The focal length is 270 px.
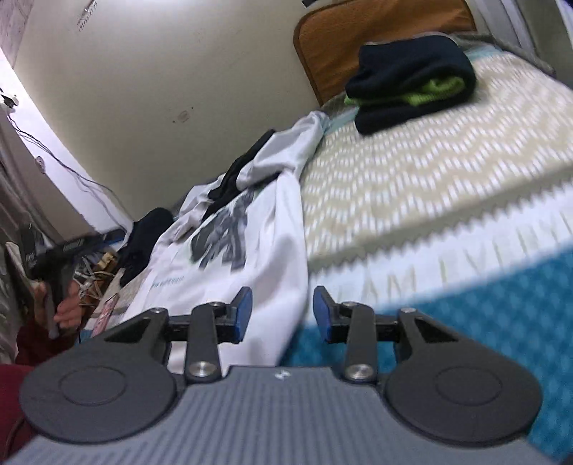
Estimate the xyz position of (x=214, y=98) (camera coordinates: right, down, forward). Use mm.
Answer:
(-171, -325, 528)

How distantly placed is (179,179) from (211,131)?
0.607 ft

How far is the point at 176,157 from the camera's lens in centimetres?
64.9

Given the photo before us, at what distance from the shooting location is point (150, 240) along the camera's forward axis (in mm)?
577

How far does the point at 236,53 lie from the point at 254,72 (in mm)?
60

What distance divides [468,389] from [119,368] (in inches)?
3.36

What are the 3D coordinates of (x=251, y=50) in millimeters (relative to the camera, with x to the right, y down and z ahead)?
(-80, -393, 445)

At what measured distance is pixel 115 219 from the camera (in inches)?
33.97

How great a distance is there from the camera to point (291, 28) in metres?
0.400

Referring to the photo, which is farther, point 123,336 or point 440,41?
point 440,41

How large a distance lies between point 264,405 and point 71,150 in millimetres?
1099

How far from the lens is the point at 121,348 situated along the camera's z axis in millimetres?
60

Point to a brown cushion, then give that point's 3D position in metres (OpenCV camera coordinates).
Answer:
(376, 32), at (0.157, -0.383, 0.359)

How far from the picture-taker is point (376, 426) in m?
0.042

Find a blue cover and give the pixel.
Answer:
[465, 315]

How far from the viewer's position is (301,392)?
0.053 m

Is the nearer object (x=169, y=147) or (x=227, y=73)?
(x=227, y=73)

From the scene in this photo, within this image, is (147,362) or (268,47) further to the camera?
(268,47)

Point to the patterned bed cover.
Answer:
(429, 167)

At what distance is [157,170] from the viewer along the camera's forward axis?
689 millimetres
